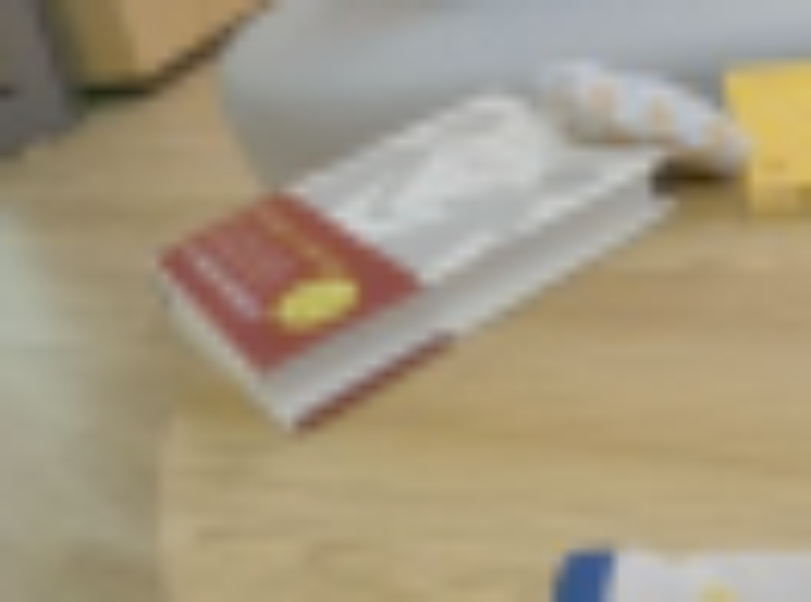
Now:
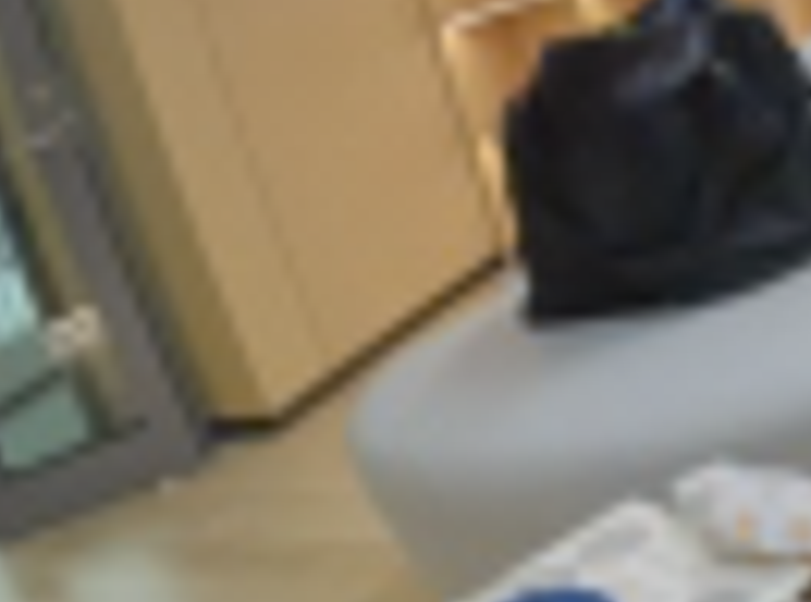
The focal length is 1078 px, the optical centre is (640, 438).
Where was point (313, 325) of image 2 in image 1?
out of view
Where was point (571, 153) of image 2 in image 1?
out of view
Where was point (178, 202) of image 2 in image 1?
out of view
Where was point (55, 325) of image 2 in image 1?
out of view
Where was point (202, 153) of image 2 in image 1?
out of view
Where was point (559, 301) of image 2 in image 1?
out of view
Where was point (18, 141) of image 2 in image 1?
out of view
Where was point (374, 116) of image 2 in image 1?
out of view
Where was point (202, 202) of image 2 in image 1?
out of view
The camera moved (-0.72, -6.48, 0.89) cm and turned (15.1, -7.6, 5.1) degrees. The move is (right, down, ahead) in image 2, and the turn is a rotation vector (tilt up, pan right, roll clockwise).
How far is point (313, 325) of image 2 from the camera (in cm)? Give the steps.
Match in image 1: out of view, so can't triangulate
Estimated depth ≈ 259.6 cm
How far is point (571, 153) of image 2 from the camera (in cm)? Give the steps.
Match in image 1: out of view, so can't triangulate
Estimated depth ≈ 109.6 cm
